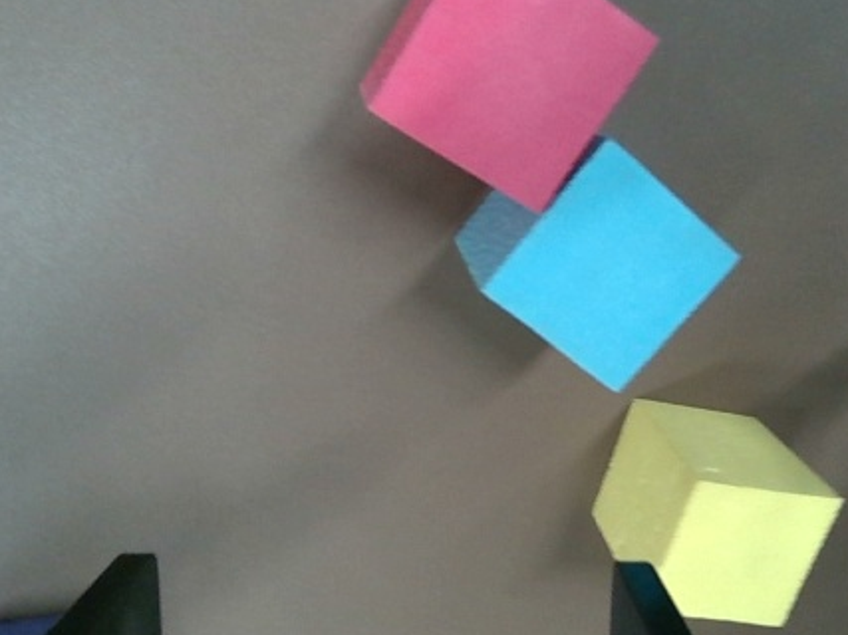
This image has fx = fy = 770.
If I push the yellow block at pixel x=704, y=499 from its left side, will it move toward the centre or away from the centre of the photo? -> Away from the centre.
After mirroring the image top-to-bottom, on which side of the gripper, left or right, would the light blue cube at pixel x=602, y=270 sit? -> Right.
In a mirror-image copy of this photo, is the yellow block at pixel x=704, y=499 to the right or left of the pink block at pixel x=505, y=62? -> Left.
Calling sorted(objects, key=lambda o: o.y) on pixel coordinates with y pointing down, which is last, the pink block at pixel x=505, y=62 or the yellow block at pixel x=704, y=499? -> The yellow block.
